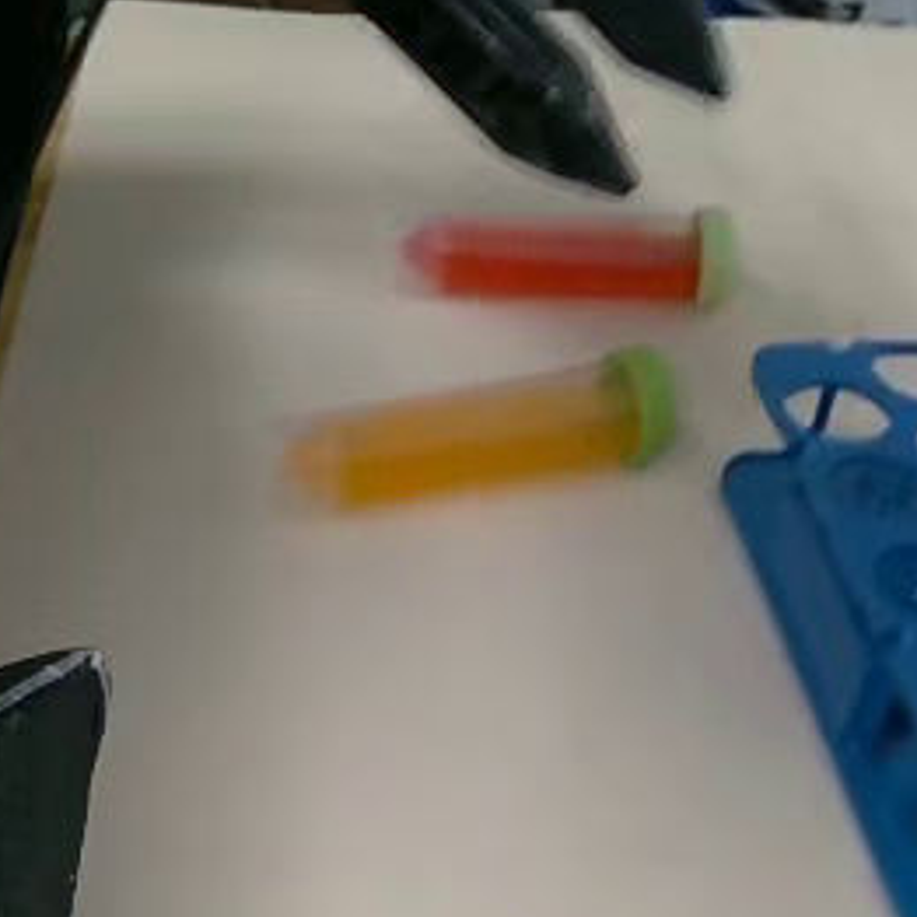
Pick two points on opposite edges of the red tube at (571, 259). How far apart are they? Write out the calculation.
Actual span ≈ 11.2 cm
Edge pixels: (407, 259), (729, 259)
Span in the image = 729 − 407 = 322 px
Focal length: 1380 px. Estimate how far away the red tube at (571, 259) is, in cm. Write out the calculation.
Depth = focal length × actual span / span in the image = 1380 × 11.2 / 322 = 48.0 cm
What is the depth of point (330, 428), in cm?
41.2
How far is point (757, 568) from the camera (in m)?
0.380
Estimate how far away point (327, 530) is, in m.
0.385
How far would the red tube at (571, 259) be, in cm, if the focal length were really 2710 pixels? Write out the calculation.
Depth = focal length × actual span / span in the image = 2710 × 11.2 / 322 = 94.3 cm
